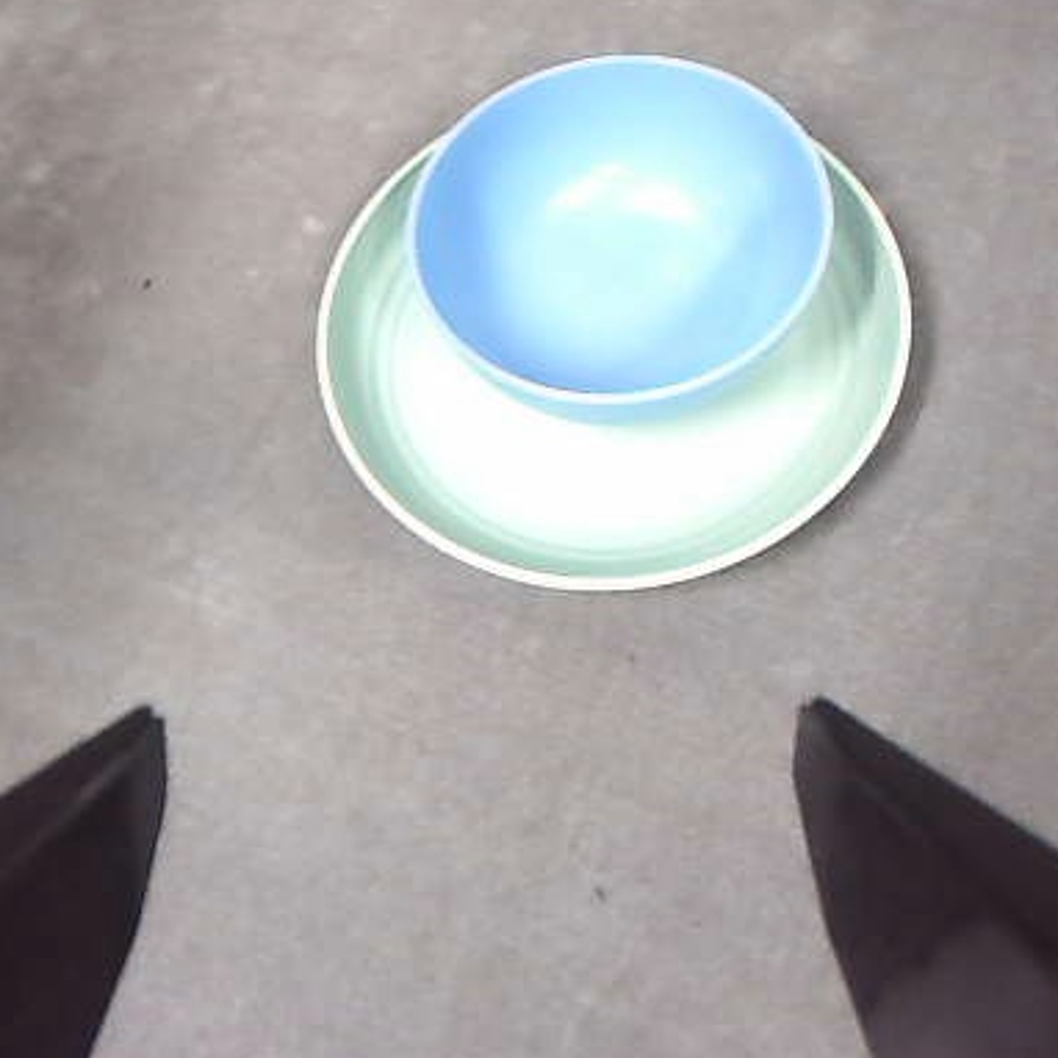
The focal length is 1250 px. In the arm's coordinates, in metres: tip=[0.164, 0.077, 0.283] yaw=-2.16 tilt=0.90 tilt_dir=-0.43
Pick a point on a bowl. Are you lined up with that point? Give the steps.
Bowl: at (619, 222)
Going straight down, the gripper lands at: (664, 1013)
Gap right in the picture: about 0.003 m
Gap up in the picture: about 0.269 m
Picture right, in the arm's axes = (cos(yaw), sin(yaw)) = (cos(-2.16), sin(-2.16)) = (-0.556, -0.831)
Picture up, in the arm's axes = (-sin(yaw), cos(yaw)) = (0.831, -0.556)
Move = gap right * picture right + gap up * picture up = 0.003 * (-0.556, -0.831) + 0.269 * (0.831, -0.556) = (0.222, -0.152) m
New position = tip + move = (0.164, 0.077) + (0.222, -0.152) = (0.386, -0.075) m
Length of the move = sqrt(0.222^2 + (-0.152)^2) = 0.269 m
Lined up (within 0.02 m)? 0.269 >= 0.02, so no
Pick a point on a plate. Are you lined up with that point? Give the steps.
Plate: at (596, 477)
Going straight down, the gripper lands at: (664, 1013)
Gap right in the picture: about -0.010 m
Gap up in the picture: about 0.165 m
Picture right, in the arm's axes = (cos(yaw), sin(yaw)) = (cos(-2.16), sin(-2.16)) = (-0.556, -0.831)
Picture up, in the arm's axes = (-sin(yaw), cos(yaw)) = (0.831, -0.556)
Move = gap right * picture right + gap up * picture up = -0.010 * (-0.556, -0.831) + 0.165 * (0.831, -0.556) = (0.143, -0.083) m
New position = tip + move = (0.164, 0.077) + (0.143, -0.083) = (0.307, -0.006) m
Length of the move = sqrt(0.143^2 + (-0.083)^2) = 0.165 m
Lined up (within 0.02 m)? 0.165 >= 0.02, so no
